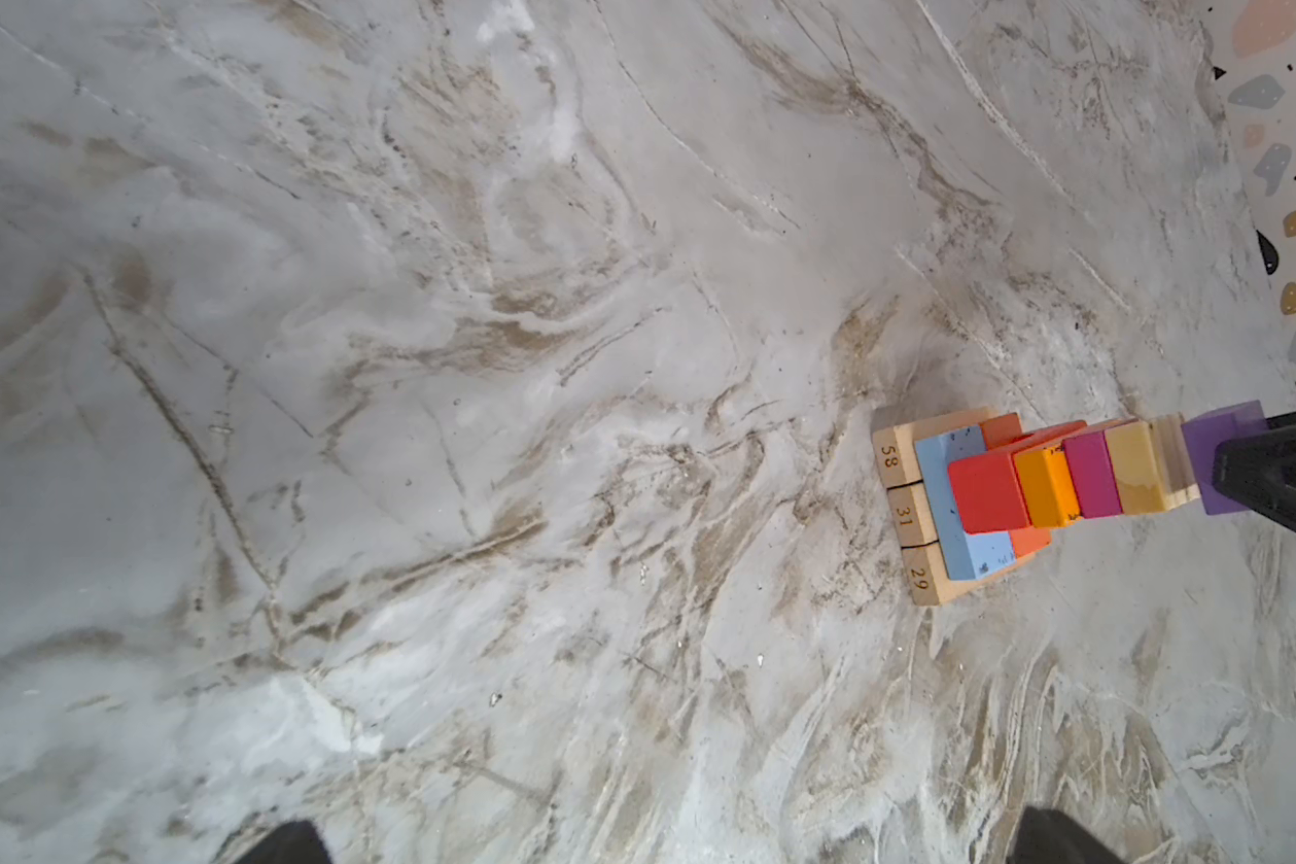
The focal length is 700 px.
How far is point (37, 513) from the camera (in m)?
0.173
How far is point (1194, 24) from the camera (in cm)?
59.9
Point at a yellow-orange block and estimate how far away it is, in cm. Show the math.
Location: (1041, 467)
Endpoints: (1036, 448), (1057, 527)
Span in the image = √((1057 − 1036)² + (527 − 448)²) = 82 px
Real span ≈ 2.9 cm
Depth = focal length × real span ÷ span in the image = 700 × 2.9 ÷ 82 = 24.8 cm
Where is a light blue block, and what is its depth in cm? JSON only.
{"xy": [972, 552], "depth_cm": 30.1}
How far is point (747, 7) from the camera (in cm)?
32.8
